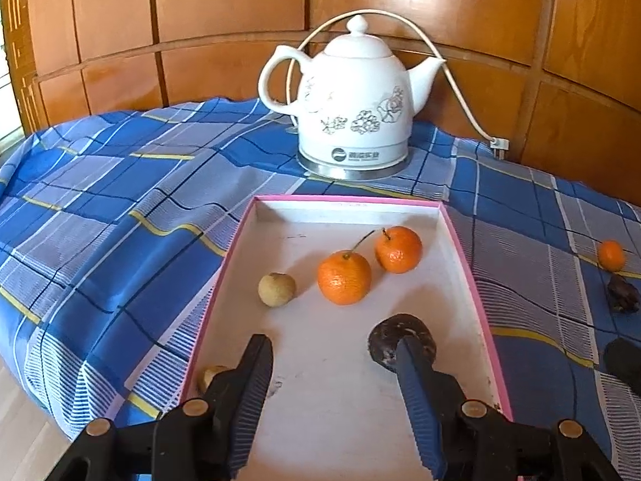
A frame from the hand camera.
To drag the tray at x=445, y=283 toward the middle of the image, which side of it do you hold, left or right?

left

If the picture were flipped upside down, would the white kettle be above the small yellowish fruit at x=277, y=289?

no

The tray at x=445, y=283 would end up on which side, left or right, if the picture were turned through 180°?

left

